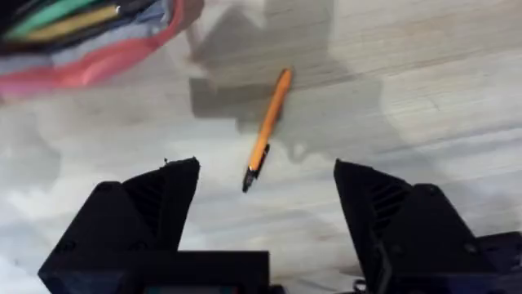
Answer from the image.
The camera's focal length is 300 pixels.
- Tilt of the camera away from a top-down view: 29°
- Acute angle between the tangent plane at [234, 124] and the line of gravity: 90°
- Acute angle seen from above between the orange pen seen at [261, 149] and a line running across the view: 73°
